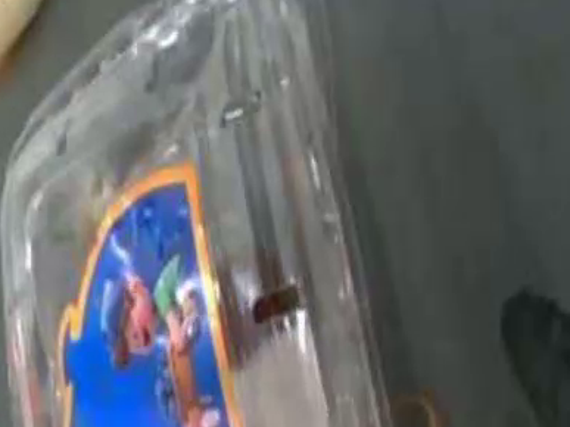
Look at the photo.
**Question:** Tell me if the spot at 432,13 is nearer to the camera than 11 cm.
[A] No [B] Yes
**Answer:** [A]

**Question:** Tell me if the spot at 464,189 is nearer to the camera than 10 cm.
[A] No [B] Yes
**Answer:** [A]

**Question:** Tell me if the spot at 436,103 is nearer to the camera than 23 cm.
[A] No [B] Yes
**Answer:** [B]

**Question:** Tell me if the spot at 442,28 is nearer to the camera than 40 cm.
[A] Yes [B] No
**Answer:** [A]

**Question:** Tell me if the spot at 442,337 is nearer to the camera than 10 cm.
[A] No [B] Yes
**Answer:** [A]

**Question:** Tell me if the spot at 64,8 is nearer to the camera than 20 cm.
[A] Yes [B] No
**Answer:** [B]

